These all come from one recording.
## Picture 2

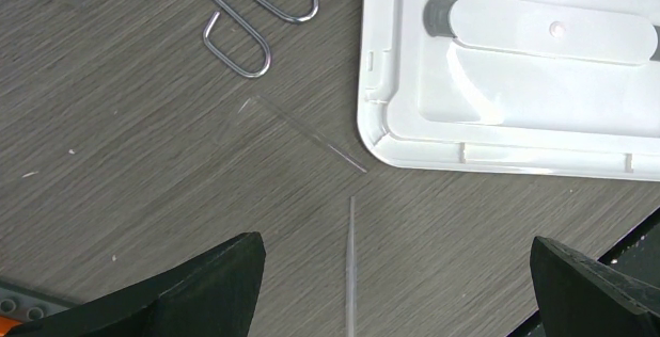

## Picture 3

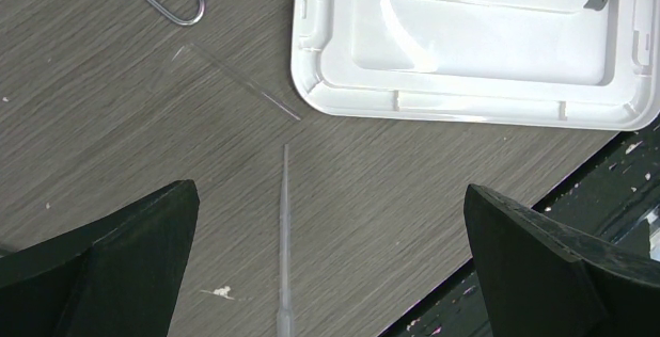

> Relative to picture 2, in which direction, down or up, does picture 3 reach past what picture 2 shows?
down
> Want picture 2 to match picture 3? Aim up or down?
down
